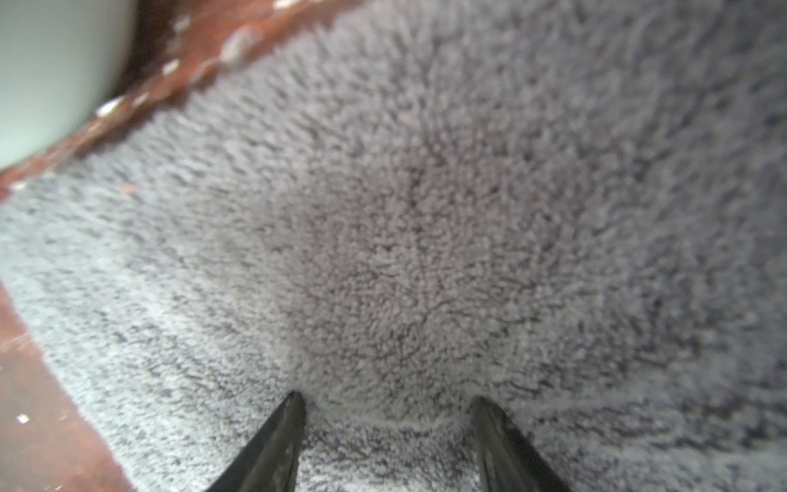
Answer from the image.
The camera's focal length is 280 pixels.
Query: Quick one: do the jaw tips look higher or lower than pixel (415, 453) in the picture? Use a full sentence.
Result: The jaw tips are higher in the picture.
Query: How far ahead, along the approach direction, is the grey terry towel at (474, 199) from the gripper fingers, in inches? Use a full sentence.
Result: Measured along the approach axis, the fingertips are short of the grey terry towel by 0.3 inches.
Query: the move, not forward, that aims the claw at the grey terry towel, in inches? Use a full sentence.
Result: The planar move that aligns the end effector with the grey terry towel is 1.0 inches to the right and 2.6 inches up.
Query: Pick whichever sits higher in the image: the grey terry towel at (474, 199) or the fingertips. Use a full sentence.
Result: In the image, the grey terry towel at (474, 199) appears higher than the fingertips.
